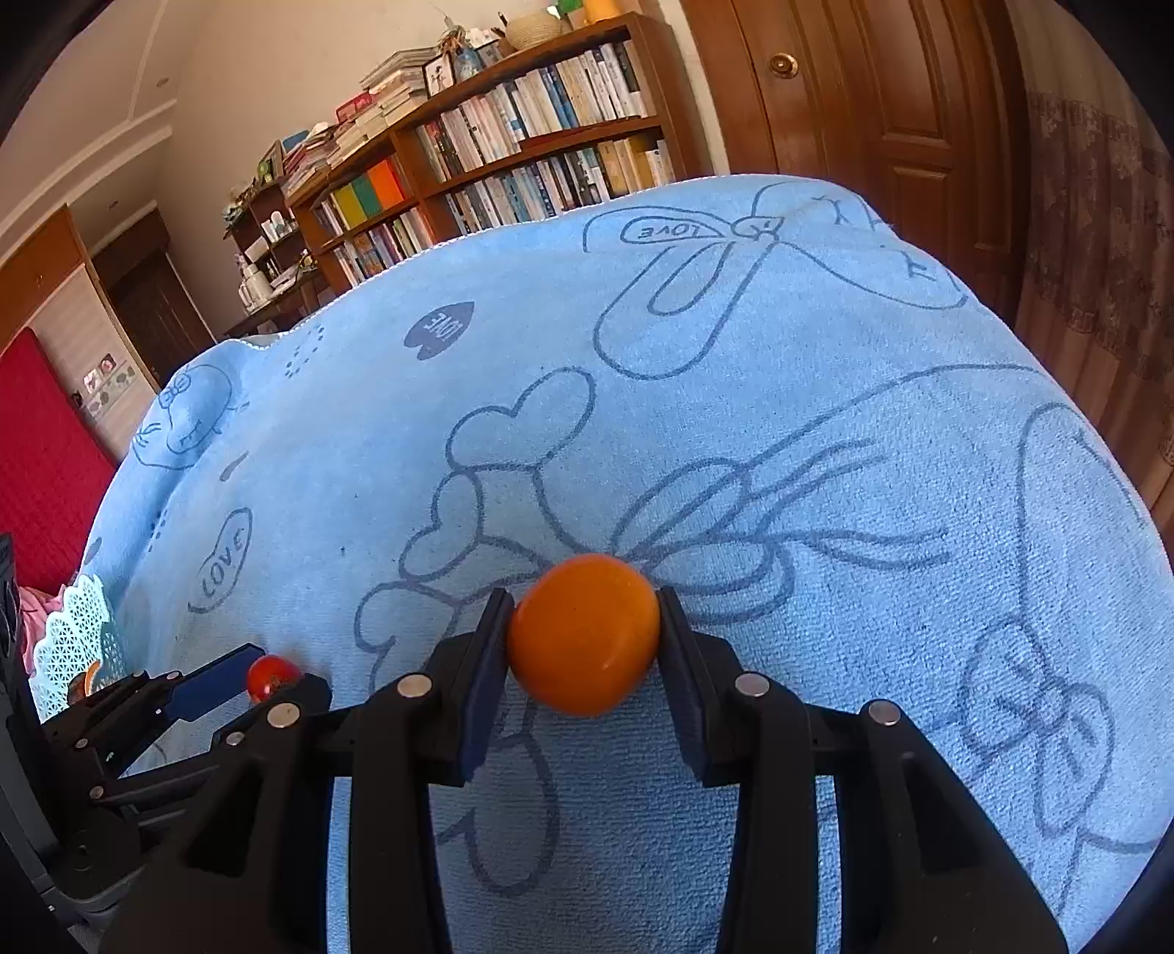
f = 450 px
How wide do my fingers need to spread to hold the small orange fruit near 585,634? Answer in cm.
About 3.5 centimetres.
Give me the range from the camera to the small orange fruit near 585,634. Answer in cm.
About 10.0 centimetres.
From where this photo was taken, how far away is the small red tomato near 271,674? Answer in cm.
About 13.1 centimetres.
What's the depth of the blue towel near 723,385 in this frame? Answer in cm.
About 18.4 centimetres.
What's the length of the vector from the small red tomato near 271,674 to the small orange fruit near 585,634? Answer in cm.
About 12.9 centimetres.
